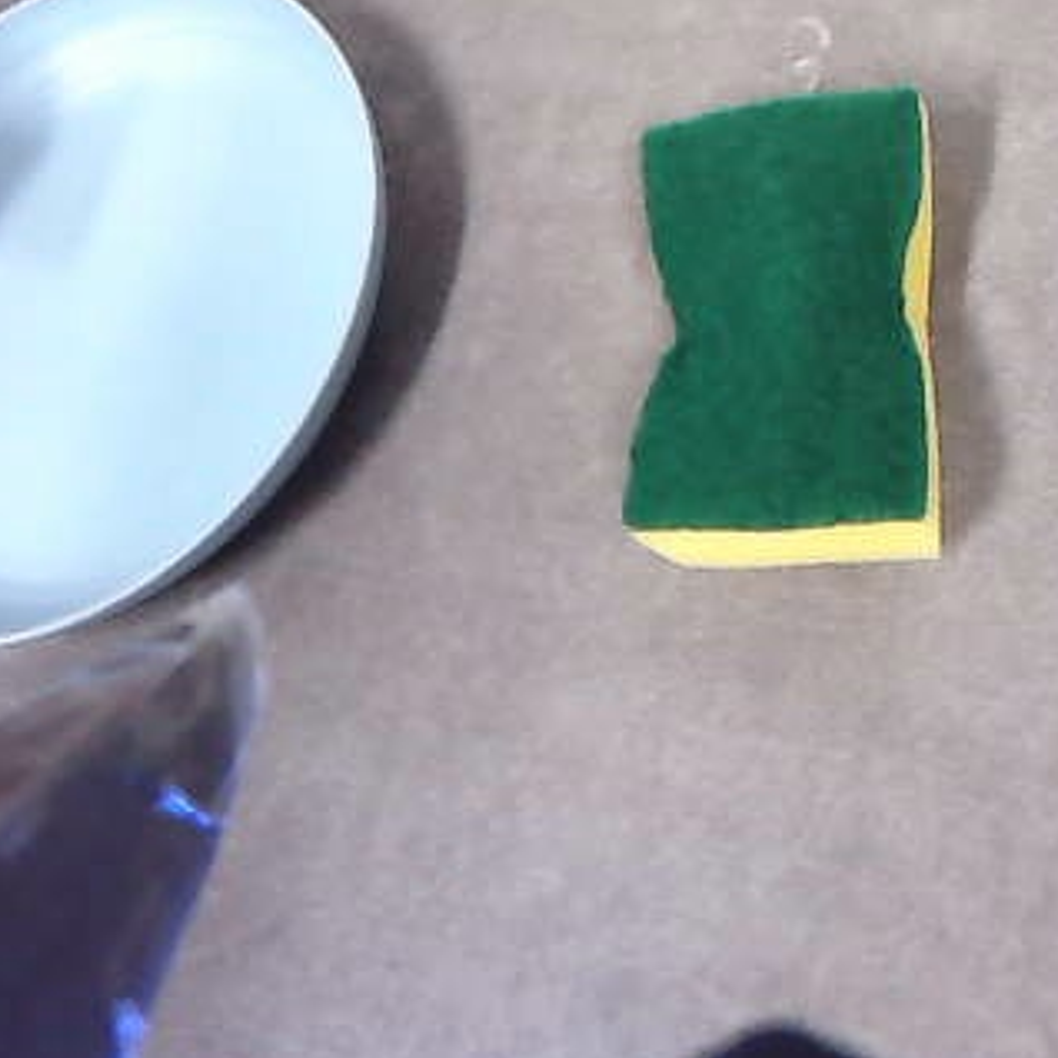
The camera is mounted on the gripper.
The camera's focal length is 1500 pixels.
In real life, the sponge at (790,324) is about ten centimetres long.
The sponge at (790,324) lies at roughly thirty-two centimetres from the camera.
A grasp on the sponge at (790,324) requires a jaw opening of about six centimetres.
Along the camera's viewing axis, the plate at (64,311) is forty-three centimetres out.
